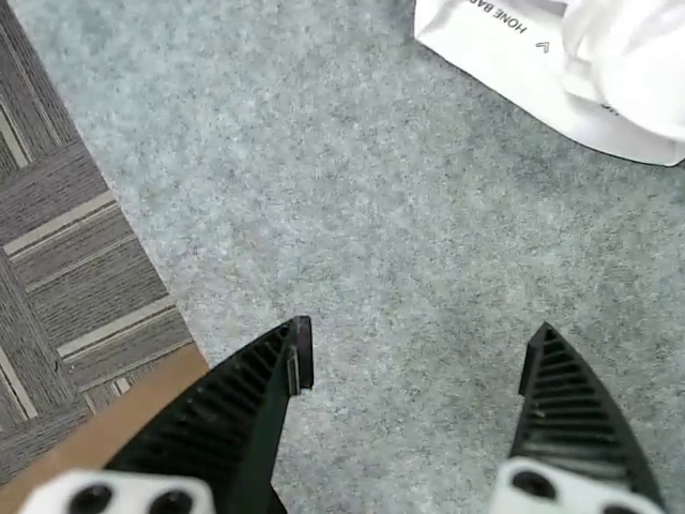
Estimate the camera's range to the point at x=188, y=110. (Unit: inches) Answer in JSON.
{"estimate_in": 8.2}

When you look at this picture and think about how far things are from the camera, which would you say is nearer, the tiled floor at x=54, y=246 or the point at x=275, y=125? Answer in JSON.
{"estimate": "point at x=275, y=125"}

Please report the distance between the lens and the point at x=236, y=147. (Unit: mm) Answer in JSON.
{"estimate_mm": 209}

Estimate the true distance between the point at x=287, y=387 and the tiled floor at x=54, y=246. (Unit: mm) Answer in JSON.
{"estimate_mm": 1159}

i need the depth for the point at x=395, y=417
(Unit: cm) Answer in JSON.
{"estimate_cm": 21.8}

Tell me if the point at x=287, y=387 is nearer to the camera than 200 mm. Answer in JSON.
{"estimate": true}

